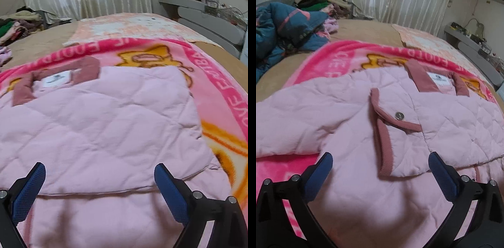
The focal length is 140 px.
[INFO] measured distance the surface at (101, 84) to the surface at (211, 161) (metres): 0.192
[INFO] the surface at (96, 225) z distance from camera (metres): 0.121
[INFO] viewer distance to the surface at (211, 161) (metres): 0.152
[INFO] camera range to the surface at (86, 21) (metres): 1.011
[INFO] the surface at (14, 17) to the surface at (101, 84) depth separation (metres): 0.882
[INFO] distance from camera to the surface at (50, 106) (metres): 0.197
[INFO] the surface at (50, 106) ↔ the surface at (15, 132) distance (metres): 0.069
